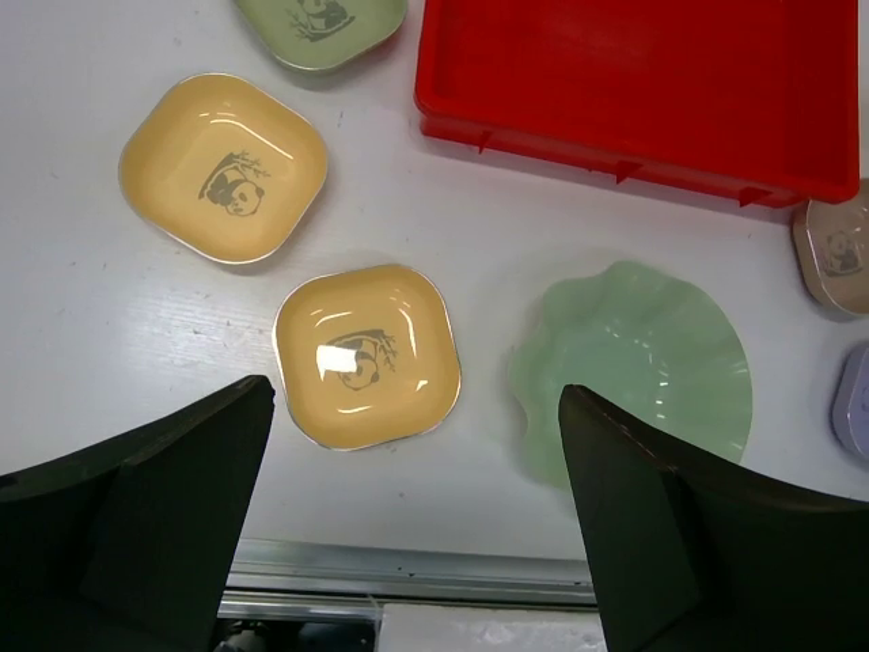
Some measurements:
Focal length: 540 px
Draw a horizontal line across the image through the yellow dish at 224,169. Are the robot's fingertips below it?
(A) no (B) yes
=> (B)
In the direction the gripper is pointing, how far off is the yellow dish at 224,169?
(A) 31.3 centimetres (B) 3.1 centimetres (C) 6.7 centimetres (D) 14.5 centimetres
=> (A)
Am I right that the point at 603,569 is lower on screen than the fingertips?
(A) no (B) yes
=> (B)
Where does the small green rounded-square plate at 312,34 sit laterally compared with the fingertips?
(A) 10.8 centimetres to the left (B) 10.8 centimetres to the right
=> (A)
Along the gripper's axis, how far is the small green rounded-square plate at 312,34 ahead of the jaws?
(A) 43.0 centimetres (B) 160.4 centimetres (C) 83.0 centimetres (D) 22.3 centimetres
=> (A)
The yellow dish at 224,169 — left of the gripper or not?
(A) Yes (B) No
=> (A)
